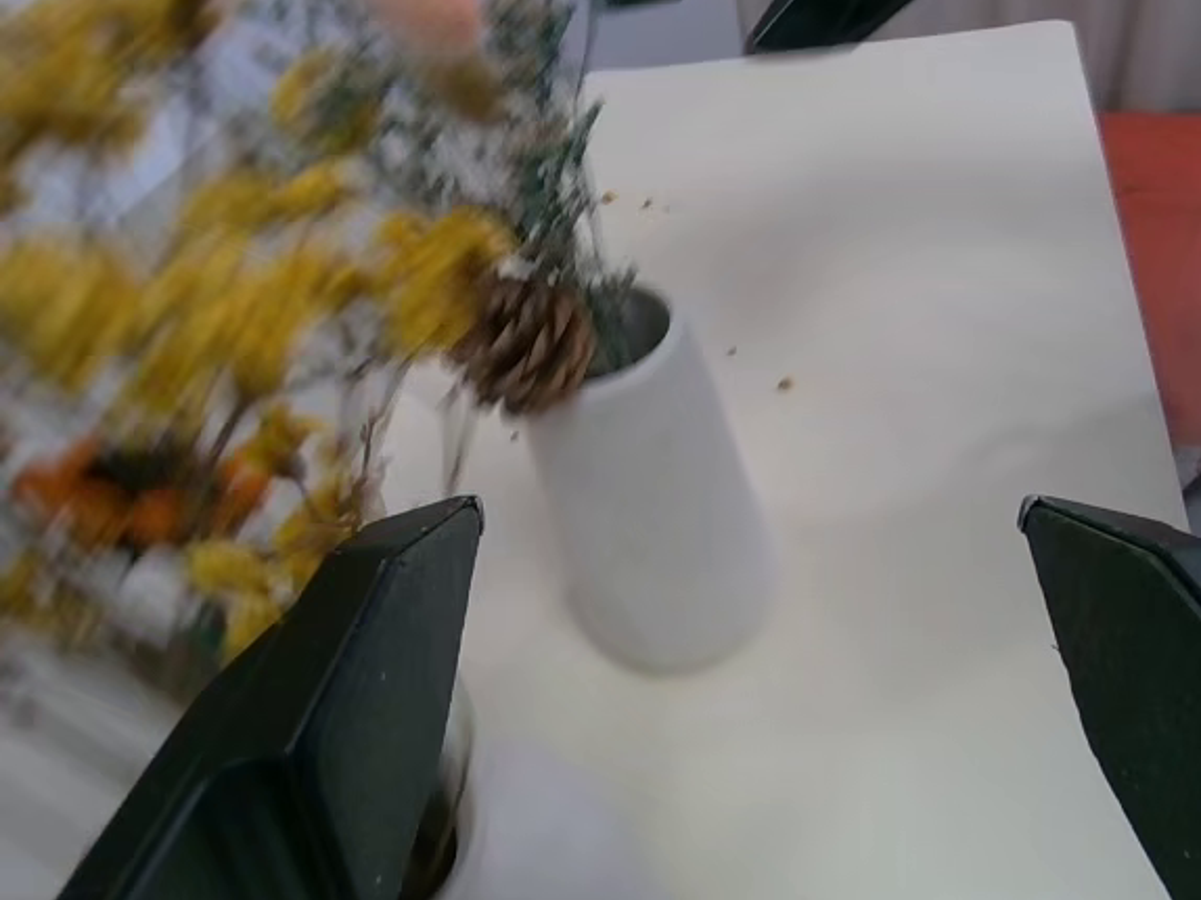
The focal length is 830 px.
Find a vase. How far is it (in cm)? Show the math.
Position in the image: (666, 545)
Edge pixels: (554, 522), (737, 451)
Span in pixels = √((737 - 554)² + (522 - 451)²) = 196 px
Physical span ≈ 6.5 cm
Distance = focal length · physical span / span in pixels = 830 · 6.5 / 196 = 27.5 cm
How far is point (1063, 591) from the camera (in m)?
0.09
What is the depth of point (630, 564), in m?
0.28
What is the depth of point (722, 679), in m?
0.31
